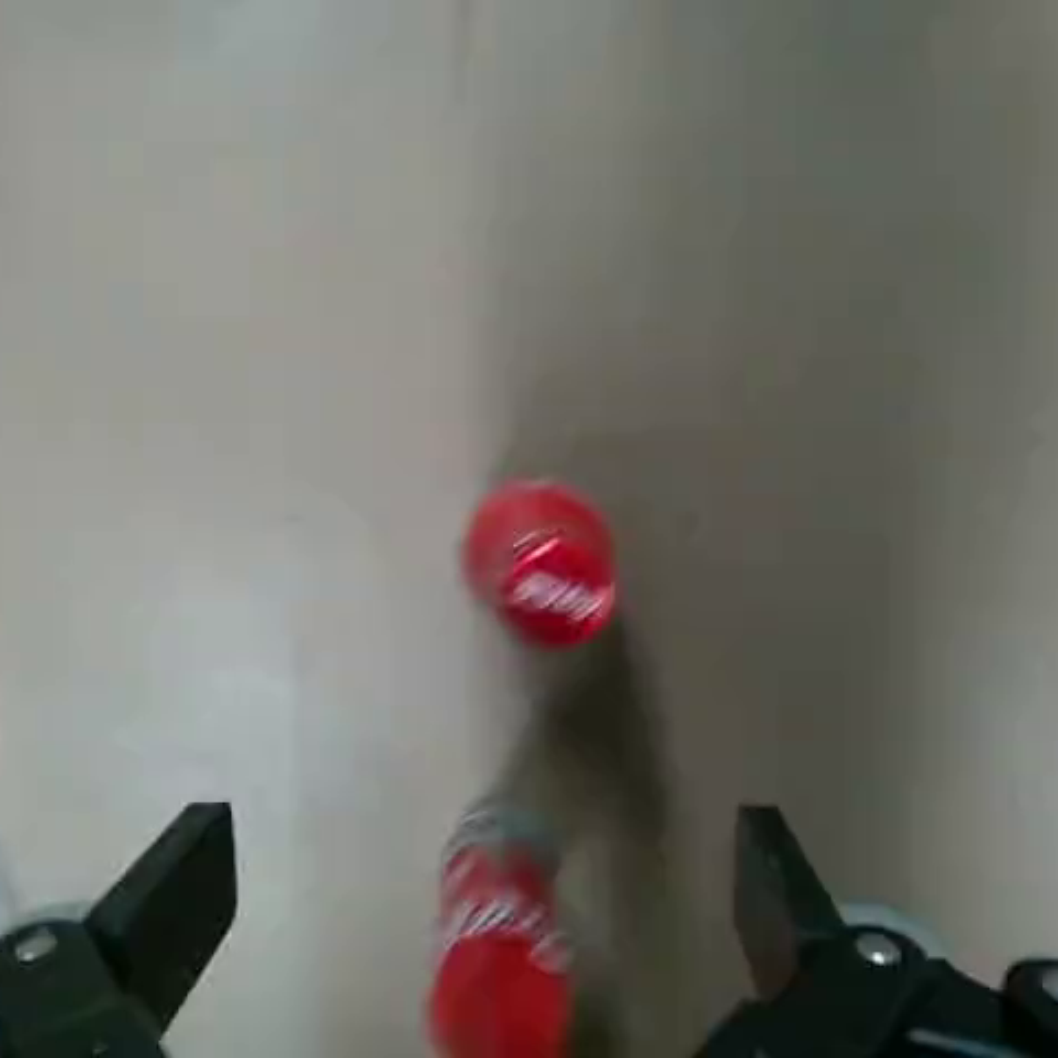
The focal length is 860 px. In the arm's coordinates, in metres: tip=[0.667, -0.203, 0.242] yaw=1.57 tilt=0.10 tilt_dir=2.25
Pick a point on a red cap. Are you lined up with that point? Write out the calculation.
Red cap: at (541, 565)
Going straight down, the gripper lands at: (486, 615)
Error right in the image: about 0.013 m
Error up in the image: about 0.041 m
Image right, in the arm's axes = (cos(yaw), sin(yaw)) = (cos(1.57), sin(1.57)) = (0.001, 1.000)
Image up, in the arm's axes = (-sin(yaw), cos(yaw)) = (-1.000, 0.001)
Move = error right * image right + error up * image up = 0.013 * (0.001, 1.000) + 0.041 * (-1.000, 0.001) = (-0.041, 0.013) m
New position = tip + move = (0.667, -0.203) + (-0.041, 0.013) = (0.626, -0.190) m
Length of the move = sqrt((-0.041)^2 + 0.013^2) = 0.043 m
Lined up (within 0.02 m)? 0.043 >= 0.02, so no
